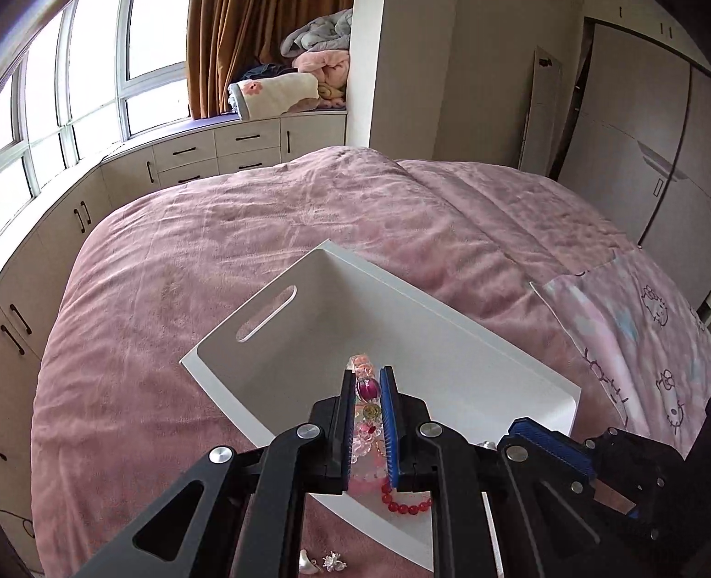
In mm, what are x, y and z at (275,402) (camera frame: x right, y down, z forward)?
(-83, 116, 267)

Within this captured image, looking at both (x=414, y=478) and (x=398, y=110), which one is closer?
(x=414, y=478)

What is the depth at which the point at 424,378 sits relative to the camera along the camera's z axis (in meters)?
0.288

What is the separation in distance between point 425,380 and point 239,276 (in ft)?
0.925

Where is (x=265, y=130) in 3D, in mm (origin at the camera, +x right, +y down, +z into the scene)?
(-485, -856, 1290)

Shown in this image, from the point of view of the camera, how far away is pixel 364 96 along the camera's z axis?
1140 mm

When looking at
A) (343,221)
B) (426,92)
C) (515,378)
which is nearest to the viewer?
(515,378)

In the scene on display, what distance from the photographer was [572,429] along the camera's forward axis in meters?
0.216

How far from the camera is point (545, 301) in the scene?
0.324 m

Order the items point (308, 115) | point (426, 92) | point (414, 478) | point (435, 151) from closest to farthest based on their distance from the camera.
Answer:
point (414, 478)
point (426, 92)
point (308, 115)
point (435, 151)

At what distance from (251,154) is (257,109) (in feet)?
0.847

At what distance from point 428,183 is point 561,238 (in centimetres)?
38.7

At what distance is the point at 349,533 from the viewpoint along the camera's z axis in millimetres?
178

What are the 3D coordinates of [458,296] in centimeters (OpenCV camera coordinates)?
(13.2, 0.9, 34.5)

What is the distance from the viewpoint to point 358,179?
1.777 feet

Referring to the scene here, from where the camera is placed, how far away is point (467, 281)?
35.2 cm

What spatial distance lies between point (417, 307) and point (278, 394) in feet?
0.553

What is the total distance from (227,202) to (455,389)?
527mm

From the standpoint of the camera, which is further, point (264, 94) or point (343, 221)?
point (264, 94)

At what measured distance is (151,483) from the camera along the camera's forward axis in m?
0.172

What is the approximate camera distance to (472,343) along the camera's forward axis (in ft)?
0.720

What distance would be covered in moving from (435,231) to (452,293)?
0.114m

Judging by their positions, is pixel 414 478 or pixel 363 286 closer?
pixel 414 478
